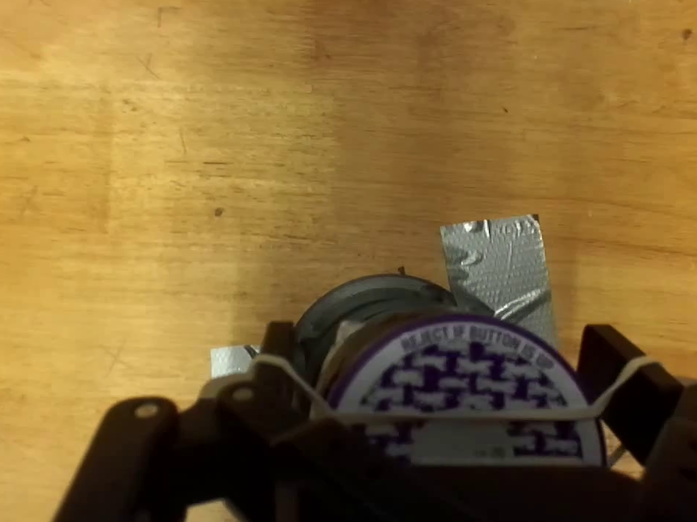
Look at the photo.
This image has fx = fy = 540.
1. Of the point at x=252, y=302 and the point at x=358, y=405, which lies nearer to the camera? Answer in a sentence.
Of the two, the point at x=252, y=302 and the point at x=358, y=405, the one nearest the camera is the point at x=358, y=405.
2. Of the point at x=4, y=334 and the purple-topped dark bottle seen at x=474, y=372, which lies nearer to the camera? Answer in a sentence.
Of the two, the point at x=4, y=334 and the purple-topped dark bottle seen at x=474, y=372, the one nearest the camera is the purple-topped dark bottle seen at x=474, y=372.
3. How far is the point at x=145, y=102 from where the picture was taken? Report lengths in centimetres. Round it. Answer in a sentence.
The depth of the point at x=145, y=102 is 26cm.
